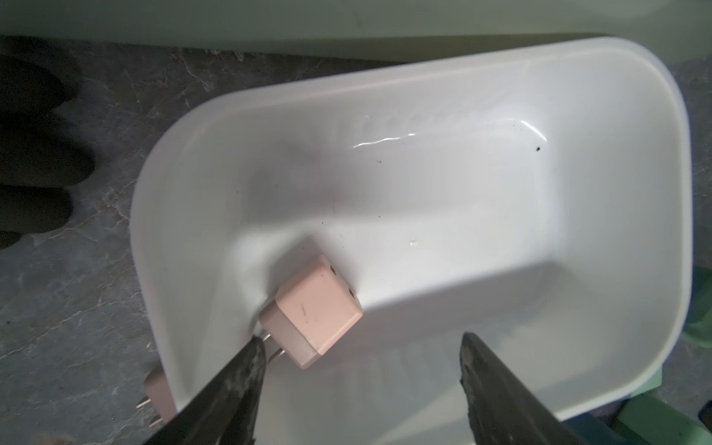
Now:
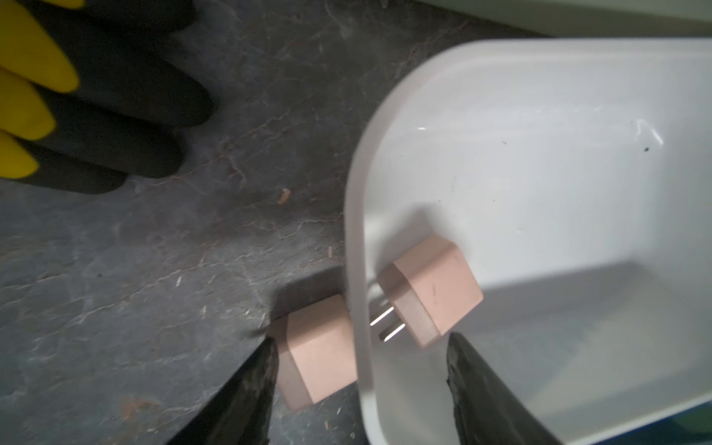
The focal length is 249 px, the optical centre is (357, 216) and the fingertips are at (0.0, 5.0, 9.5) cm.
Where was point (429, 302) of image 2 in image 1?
[301, 323]
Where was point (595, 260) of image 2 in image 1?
[507, 263]
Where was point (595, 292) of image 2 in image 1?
[512, 296]
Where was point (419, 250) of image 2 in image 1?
[301, 271]
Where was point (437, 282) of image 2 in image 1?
[306, 301]
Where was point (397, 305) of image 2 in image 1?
[269, 328]
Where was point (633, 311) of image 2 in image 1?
[550, 313]
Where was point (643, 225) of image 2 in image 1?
[554, 223]
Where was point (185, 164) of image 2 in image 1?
[75, 216]
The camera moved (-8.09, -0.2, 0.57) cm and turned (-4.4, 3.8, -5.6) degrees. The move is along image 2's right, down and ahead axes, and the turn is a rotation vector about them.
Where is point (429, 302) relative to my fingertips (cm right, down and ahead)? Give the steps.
In image 1: (301, 323)
Lens distortion: small
Corrected for the turn = (301, 323) rotated by (4.4, -3.8, 5.6) degrees = (276, 296)
Shift in x = 276 − 429 = -153 px
Pixels from centre = 276 − 357 = -81 px
Depth = (focal length × move right − pixels from centre × move ahead) ÷ shift = (249 × (-8.09) − (-81) × 0.57) ÷ (-153) = (-2014.41 − (-46.17)) ÷ (-153) = -1968.24 ÷ (-153) = 12.9 cm
Right of the camera ≈ 3.7 cm
Down from the camera ≈ 4.1 cm
From the fingertips = (right, down, depth) − fingertips = (3.7, 4.1, 12.9) − (0.0, 5.0, 9.5) = (3.7, -0.9, 3.4) cm
Would closing now pinch that exact spot? no
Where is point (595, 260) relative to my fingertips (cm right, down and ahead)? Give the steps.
In image 1: (507, 263)
Lens distortion: small
Corrected for the turn = (507, 263) rotated by (4.4, -3.8, 5.6) degrees = (480, 255)
Shift in x = 480 − 595 = -115 px
Pixels from centre = 480 − 357 = 123 px
Depth = (focal length × move right − pixels from centre × move ahead) ÷ shift = (249 × (-8.09) − 123 × 0.57) ÷ (-115) = (-2014.41 − 70.11) ÷ (-115) = -2084.52 ÷ (-115) = 18.1 cm
Right of the camera ≈ 17.3 cm
Down from the camera ≈ 3.0 cm
From the fingertips = (right, down, depth) − fingertips = (17.3, 3.0, 18.1) − (0.0, 5.0, 9.5) = (17.3, -2.0, 8.6) cm
Would closing now pinch that exact spot? no
